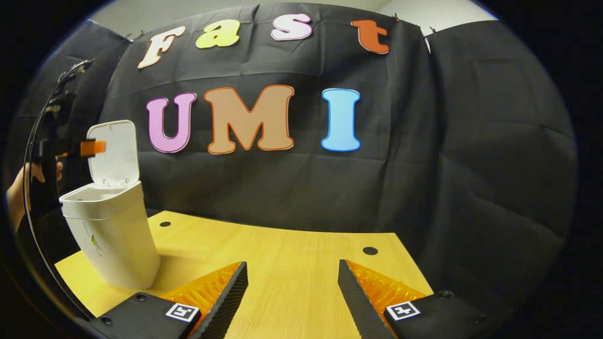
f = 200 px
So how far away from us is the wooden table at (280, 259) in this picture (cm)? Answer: 54.0 centimetres.
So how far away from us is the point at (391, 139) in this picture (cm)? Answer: 71.0 centimetres.
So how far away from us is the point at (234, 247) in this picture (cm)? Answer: 58.4 centimetres.
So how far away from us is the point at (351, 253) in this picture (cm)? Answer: 58.8 centimetres.
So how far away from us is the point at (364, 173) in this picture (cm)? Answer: 73.7 centimetres.
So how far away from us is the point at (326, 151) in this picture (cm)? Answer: 73.6 centimetres.
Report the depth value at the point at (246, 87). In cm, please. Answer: 71.5 centimetres.
